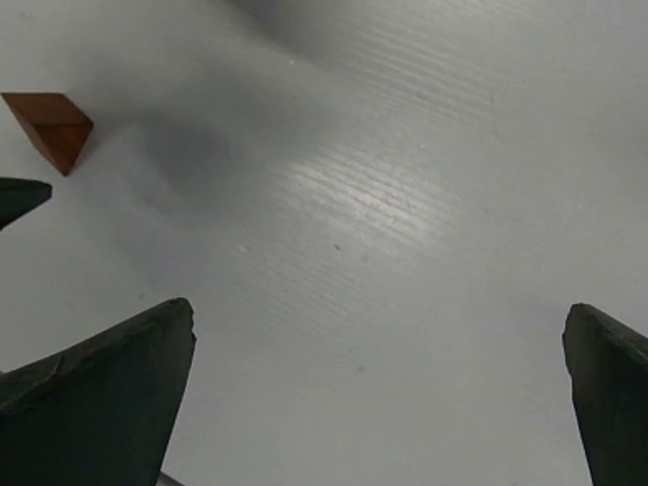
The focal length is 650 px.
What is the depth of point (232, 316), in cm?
37.6
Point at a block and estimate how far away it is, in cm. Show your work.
Pixel: (53, 123)
Edges: (30, 140), (68, 101)
Size in the image = √((68 − 30)² + (140 − 101)²) = 54 px
True size ≈ 3.2 cm
Depth = focal length × true size / size in the image = 650 × 3.2 / 54 = 38.5 cm
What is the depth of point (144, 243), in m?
0.39
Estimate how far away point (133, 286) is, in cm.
39.6
